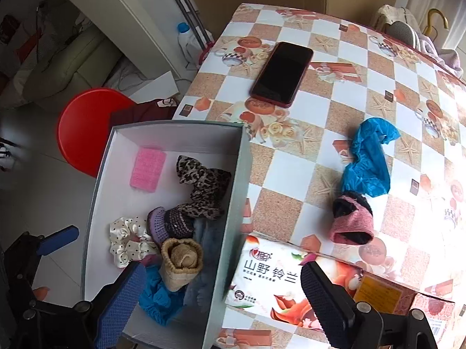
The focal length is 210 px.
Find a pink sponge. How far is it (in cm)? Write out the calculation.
Location: (148, 164)
Opposite edges: (141, 189), (153, 149)
Apparent span = √((153 − 141)² + (189 − 149)²) = 42 px
Actual span ≈ 7.1 cm
Depth = focal length × actual span / apparent span = 210 × 7.1 / 42 = 35.5 cm
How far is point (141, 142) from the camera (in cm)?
33.1
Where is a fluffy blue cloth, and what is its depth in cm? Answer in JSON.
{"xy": [366, 176], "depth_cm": 26.3}
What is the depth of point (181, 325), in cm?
28.8
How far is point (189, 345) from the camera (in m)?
0.233
